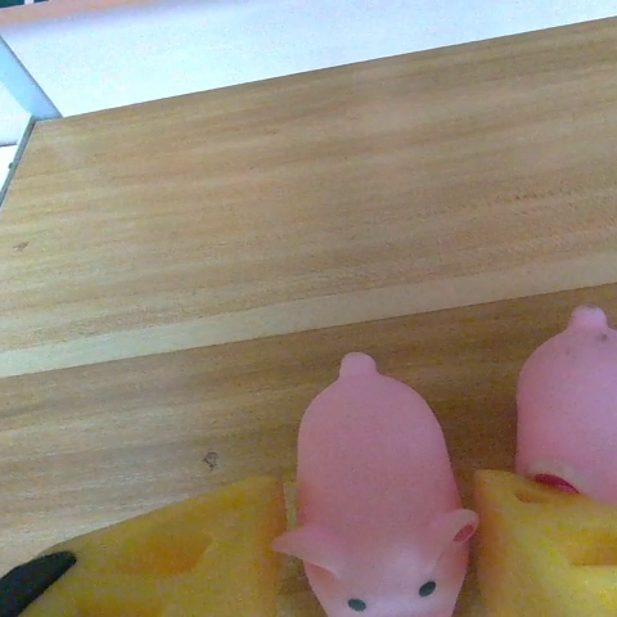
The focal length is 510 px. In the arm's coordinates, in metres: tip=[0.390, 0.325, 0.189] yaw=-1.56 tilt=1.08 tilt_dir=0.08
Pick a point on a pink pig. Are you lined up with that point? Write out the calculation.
Pink pig: at (375, 476)
Going straight down, the gripper lands at: (376, 501)
Gap right in the image ≈ 0.001 m
Gap up in the image ≈ 0.001 m
Image right, in the arm's axes = (cos(yaw), sin(yaw)) = (cos(-1.56), sin(-1.56)) = (0.011, -1.000)
Image up, in the arm's axes = (-sin(yaw), cos(yaw)) = (1.000, 0.011)
Move = gap right × image right + gap up × image up = 0.001 × (0.011, -1.000) + 0.001 × (1.000, 0.011) = (0.001, -0.001) m
New position = tip + move = (0.390, 0.325) + (0.001, -0.001) = (0.391, 0.324) m
Distance to move = √(0.001² + (-0.001)²) = 0.001 m
Lined up (within 0.02 m)? 0.001 < 0.02, so yes
